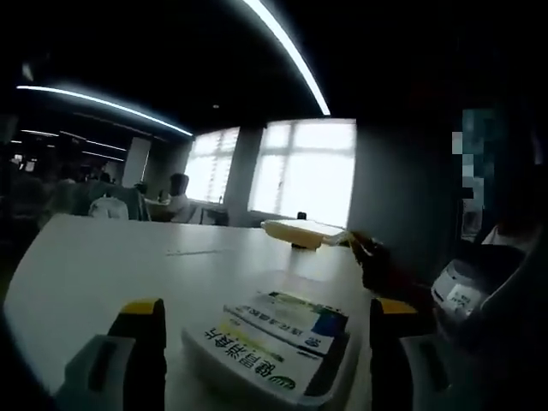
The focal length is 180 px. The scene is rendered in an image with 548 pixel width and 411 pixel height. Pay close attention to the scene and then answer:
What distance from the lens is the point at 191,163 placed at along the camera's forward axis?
440.0cm

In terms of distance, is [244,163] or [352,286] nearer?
[352,286]

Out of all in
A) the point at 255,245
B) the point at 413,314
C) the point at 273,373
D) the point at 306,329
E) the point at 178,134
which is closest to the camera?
the point at 413,314

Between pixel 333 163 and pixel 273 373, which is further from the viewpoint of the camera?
pixel 333 163

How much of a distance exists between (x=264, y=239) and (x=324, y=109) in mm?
2154

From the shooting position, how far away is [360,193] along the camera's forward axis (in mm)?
2339

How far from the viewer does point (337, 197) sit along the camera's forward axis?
2558mm

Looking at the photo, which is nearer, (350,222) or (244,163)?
(350,222)

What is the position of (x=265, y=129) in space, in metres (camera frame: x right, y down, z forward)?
(-0.119, -1.742, 3.310)

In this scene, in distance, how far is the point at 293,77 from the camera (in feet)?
7.04

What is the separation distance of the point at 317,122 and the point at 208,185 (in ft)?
8.79

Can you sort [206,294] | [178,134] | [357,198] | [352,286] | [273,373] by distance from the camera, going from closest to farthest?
[273,373]
[206,294]
[352,286]
[357,198]
[178,134]

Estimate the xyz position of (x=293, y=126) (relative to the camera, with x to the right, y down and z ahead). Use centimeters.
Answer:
(38.9, -166.3, 300.3)

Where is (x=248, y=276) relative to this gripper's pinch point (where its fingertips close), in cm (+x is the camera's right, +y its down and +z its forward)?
(-6.0, 10.9, 34.7)

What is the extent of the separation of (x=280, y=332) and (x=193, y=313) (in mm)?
163

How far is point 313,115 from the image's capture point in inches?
109.37

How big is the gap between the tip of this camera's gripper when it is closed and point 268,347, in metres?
0.06

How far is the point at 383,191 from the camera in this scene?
85.12 inches

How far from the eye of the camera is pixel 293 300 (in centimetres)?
24.7

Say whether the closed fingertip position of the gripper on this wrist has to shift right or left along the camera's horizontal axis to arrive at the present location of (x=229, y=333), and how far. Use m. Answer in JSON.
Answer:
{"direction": "left", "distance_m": 0.036}

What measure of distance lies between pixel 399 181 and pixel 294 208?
5.570 ft

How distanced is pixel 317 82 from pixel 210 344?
94.12 inches

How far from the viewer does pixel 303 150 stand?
2.88 meters

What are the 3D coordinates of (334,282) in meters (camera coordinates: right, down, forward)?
(0.201, 0.207, 0.536)

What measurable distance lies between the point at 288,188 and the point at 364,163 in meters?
1.30

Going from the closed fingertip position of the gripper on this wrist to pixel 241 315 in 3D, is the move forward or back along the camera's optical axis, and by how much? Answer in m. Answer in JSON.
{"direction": "forward", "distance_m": 0.053}

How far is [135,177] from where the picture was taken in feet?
15.01
